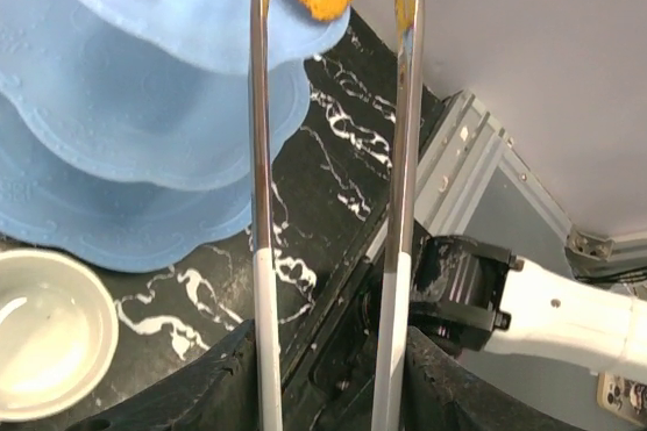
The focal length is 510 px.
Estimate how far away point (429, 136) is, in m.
0.56
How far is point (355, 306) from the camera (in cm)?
47.0
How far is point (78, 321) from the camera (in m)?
0.29
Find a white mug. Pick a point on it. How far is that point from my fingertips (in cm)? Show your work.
Where the fingertips would meet: pixel (329, 335), depth ~ 14.9 cm
White mug: pixel (22, 331), depth ~ 28.6 cm
Ahead = object depth - fingertip depth = 28.6 - 14.9 = 13.7 cm
Right of the fingertips ~ -17.8 cm
Down from the fingertips ~ 1.5 cm
Distance = sqrt(ahead**2 + right**2 + down**2) = sqrt(13.7**2 + (-17.8)**2 + 1.5**2) = 22.5 cm
